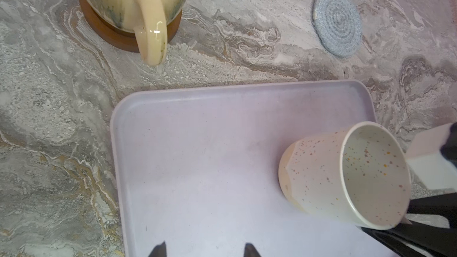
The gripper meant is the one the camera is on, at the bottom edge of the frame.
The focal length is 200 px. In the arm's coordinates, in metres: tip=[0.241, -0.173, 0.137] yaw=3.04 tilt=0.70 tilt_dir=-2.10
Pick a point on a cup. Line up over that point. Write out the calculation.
Cup: at (354, 164)
Spot straight below the gripper: (167, 210)
Error right in the picture ≈ 0.208 m
Error up in the picture ≈ 0.044 m
Picture right, in the arm's axes = (cos(yaw), sin(yaw)) = (cos(3.04), sin(3.04)) = (-0.995, 0.101)
Picture up, in the arm's axes = (-sin(yaw), cos(yaw)) = (-0.101, -0.995)
Move = error right · picture right + error up · picture up = 0.208 · (-0.995, 0.101) + 0.044 · (-0.101, -0.995) = (-0.211, -0.023) m
Target = tip + move = (0.241, -0.173) + (-0.211, -0.023) = (0.030, -0.196) m
Distance to move = √((-0.211)² + (-0.023)²) = 0.212 m
Lined up to begin with (within 0.02 m)? 0.212 ≥ 0.02, so no
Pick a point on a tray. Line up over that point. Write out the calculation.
Tray: at (200, 143)
Spot straight below the gripper: (167, 210)
Error right in the picture ≈ 0.035 m
Error up in the picture ≈ 0.068 m
Picture right, in the arm's axes = (cos(yaw), sin(yaw)) = (cos(3.04), sin(3.04)) = (-0.995, 0.101)
Picture up, in the arm's axes = (-sin(yaw), cos(yaw)) = (-0.101, -0.995)
Move = error right · picture right + error up · picture up = 0.035 · (-0.995, 0.101) + 0.068 · (-0.101, -0.995) = (-0.042, -0.064) m
Target = tip + move = (0.241, -0.173) + (-0.042, -0.064) = (0.199, -0.237) m
Distance to move = √((-0.042)² + (-0.064)²) = 0.077 m
Lined up to begin with (within 0.02 m)? 0.077 ≥ 0.02, so no
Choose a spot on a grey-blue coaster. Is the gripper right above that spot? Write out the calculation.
Grey-blue coaster: at (336, 14)
Spot straight below the gripper: (167, 210)
Error right in the picture ≈ 0.269 m
Error up in the picture ≈ 0.278 m
Picture right, in the arm's axes = (cos(yaw), sin(yaw)) = (cos(3.04), sin(3.04)) = (-0.995, 0.101)
Picture up, in the arm's axes = (-sin(yaw), cos(yaw)) = (-0.101, -0.995)
Move = error right · picture right + error up · picture up = 0.269 · (-0.995, 0.101) + 0.278 · (-0.101, -0.995) = (-0.296, -0.249) m
Target = tip + move = (0.241, -0.173) + (-0.296, -0.249) = (-0.055, -0.422) m
Distance to move = √((-0.296)² + (-0.249)²) = 0.387 m
Lined up (within 0.02 m)? 0.387 ≥ 0.02, so no
